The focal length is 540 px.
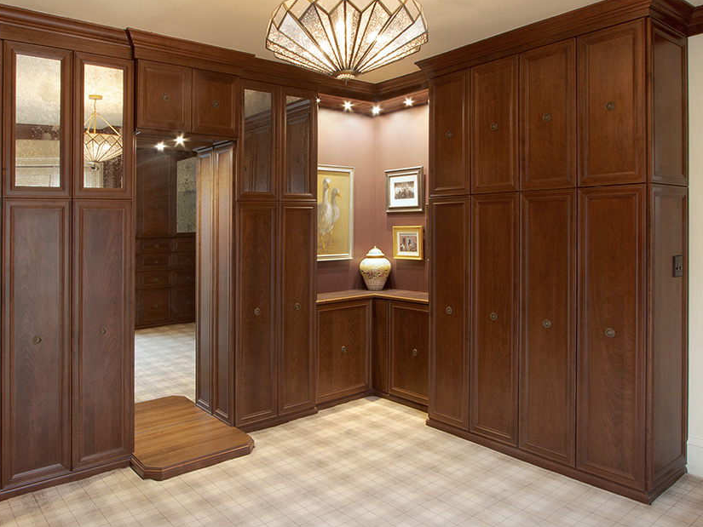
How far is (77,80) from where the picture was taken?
328cm

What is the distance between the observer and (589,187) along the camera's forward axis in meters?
3.25

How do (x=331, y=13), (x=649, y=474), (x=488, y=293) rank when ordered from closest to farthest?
(x=331, y=13)
(x=649, y=474)
(x=488, y=293)

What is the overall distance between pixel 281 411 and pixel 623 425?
94.9 inches

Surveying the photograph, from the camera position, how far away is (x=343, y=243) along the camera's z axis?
16.8ft

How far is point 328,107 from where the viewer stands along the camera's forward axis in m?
4.97

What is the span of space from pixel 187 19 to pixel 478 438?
3.37m

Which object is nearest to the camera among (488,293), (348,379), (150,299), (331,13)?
(331,13)

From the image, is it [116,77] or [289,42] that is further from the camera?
[116,77]

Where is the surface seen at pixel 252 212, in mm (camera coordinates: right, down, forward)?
(-748, -387, 4082)

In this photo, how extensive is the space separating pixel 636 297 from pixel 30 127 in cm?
362

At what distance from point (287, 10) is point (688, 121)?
2.56m

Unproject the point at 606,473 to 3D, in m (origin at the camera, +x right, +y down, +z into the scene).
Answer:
(1.48, 1.23, 3.20)

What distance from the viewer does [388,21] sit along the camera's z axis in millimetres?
2214

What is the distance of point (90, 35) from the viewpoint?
330 cm

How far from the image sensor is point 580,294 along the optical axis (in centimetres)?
331

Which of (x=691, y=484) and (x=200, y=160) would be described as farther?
(x=200, y=160)

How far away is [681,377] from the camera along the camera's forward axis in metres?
3.34

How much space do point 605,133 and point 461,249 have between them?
1.23 metres

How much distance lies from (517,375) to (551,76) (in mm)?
1945

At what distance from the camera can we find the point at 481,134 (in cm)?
382

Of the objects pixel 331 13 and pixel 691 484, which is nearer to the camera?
pixel 331 13

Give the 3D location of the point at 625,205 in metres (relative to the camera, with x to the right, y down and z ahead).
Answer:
(1.55, -0.33, 3.10)
